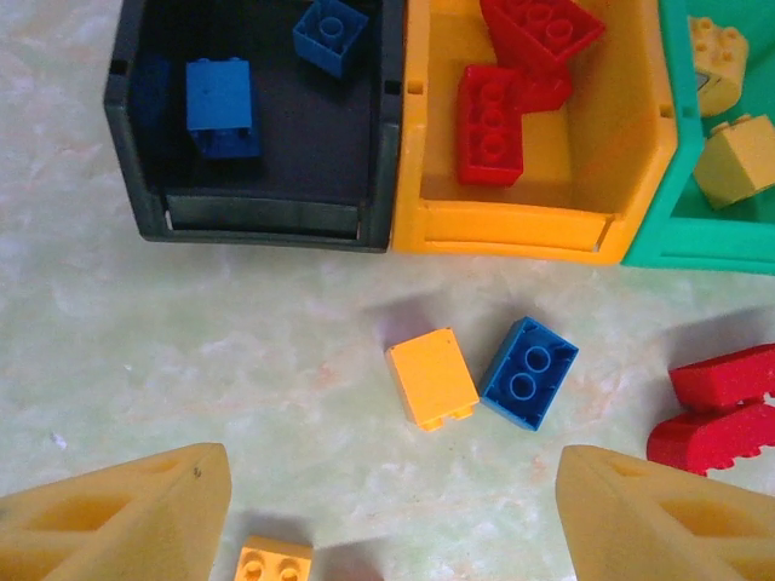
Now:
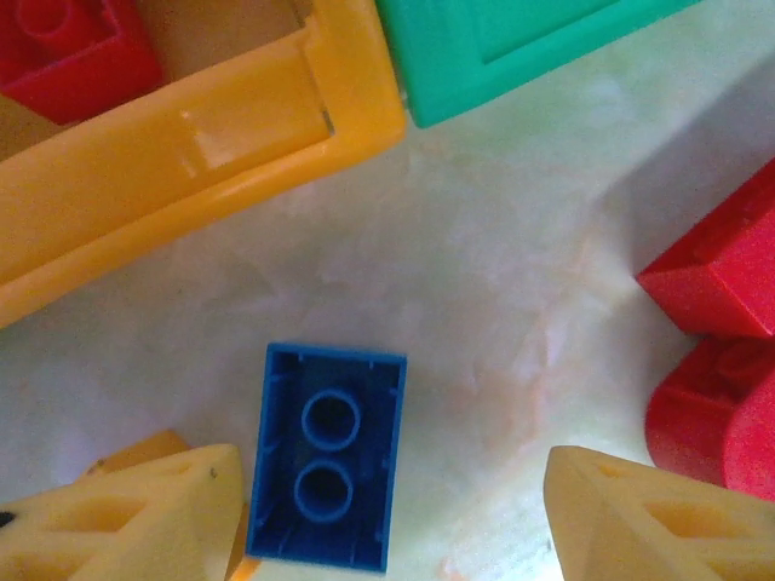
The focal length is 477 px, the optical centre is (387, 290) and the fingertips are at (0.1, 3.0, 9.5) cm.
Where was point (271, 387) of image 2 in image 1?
[520, 334]
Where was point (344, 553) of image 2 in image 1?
[521, 416]
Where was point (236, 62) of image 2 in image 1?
[580, 213]
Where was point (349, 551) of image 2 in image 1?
[523, 417]
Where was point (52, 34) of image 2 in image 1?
[494, 156]
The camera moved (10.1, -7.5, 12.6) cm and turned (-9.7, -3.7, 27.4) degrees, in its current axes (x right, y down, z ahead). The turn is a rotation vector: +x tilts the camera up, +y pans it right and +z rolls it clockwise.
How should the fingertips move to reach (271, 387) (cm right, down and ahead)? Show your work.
Match in image 1: (520, 334)
Lens distortion: small
With the camera's turn undone = (520, 334) rotated by (9.7, 3.7, -27.4) degrees = (541, 180)
Parallax in x = 541 - 271 = 270 px
Pixels from centre = 541 - 387 = 154 px
Depth = (focal length × move right - pixels from centre × move ahead) / parallax = (477 × 10.1 - 154 × 12.6) / 270 = (4817.7 - 1940.4) / 270 = 2877.3 / 270 = 10.7 cm
Right of the camera = (x - centre x) × depth / focal length = (271 - 387) × 10.7 / 477 = -2.6 cm
Down from the camera = (y - centre y) × depth / focal length = (387 - 290) × 10.7 / 477 = 2.2 cm
Offset = (right, down, depth) - fingertips = (-2.6, 2.2, 10.7) - (0.1, 3.0, 9.5) = (-2.7, -0.8, 1.2) cm
Between the fingers? maybe
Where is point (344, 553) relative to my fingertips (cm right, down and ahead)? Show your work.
Match in image 1: (521, 416)
Lens distortion: small
With the camera's turn undone = (521, 416) rotated by (9.7, 3.7, -27.4) degrees = (576, 255)
Parallax in y = 255 - 553 = -298 px
Pixels from centre = 255 - 290 = -35 px
Depth = (focal length × move down - pixels from centre × move ahead) / parallax = (477 × (-7.5) - (-35) × 12.6) / (-298) = (-3577.5 - (-441)) / (-298) = -3136.5 / (-298) = 10.5 cm
Right of the camera = (x - centre x) × depth / focal length = (344 - 387) × 10.5 / 477 = -0.9 cm
Down from the camera = (y - centre y) × depth / focal length = (553 - 290) × 10.5 / 477 = 5.8 cm
Offset = (right, down, depth) - fingertips = (-0.9, 5.8, 10.5) - (0.1, 3.0, 9.5) = (-1.0, 2.8, 1.0) cm
Between the fingers? no
